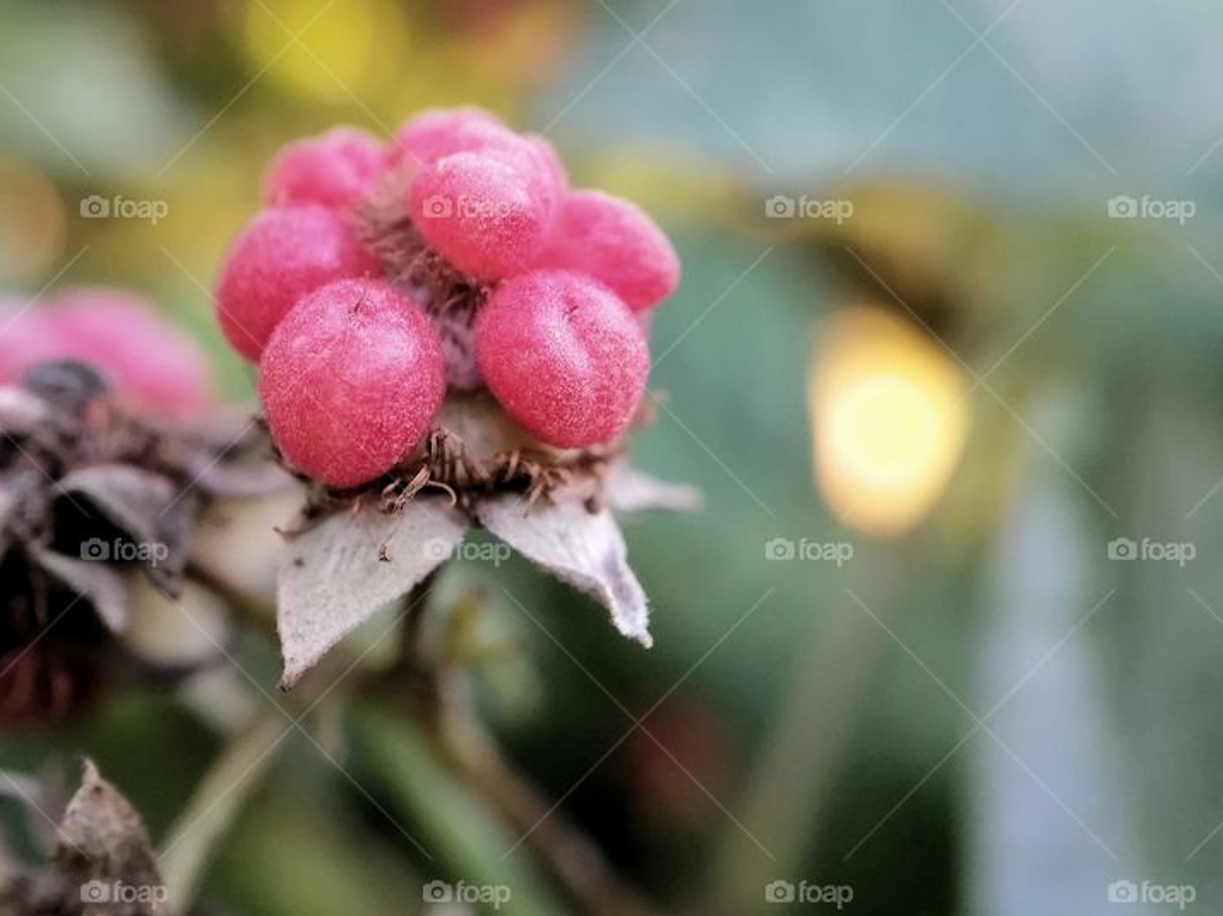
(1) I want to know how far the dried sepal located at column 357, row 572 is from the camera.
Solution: 5.8 cm
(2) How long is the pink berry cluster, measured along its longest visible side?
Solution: 1.3 cm
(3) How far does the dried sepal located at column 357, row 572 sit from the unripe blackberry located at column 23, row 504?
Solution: 1.3 cm
